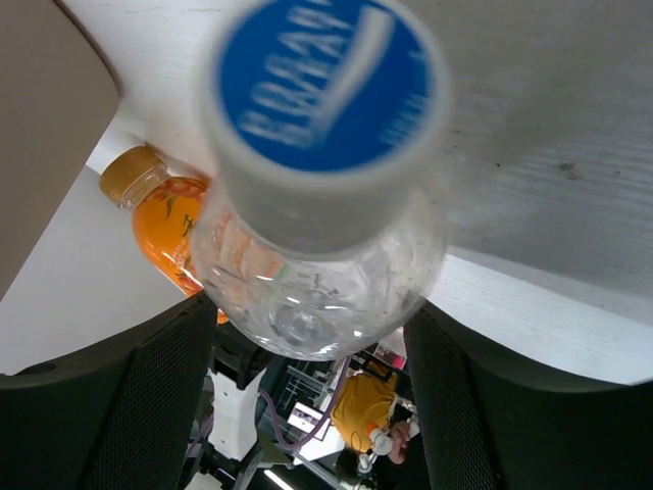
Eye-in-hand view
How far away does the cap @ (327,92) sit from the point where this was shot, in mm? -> 82 millimeters.
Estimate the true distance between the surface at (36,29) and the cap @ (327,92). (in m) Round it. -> 0.10 meters.
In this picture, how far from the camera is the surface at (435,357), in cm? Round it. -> 10 centimeters.
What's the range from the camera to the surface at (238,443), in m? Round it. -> 0.62 meters.
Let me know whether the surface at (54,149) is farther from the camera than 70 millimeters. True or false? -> True.
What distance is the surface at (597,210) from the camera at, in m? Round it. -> 0.09 meters.
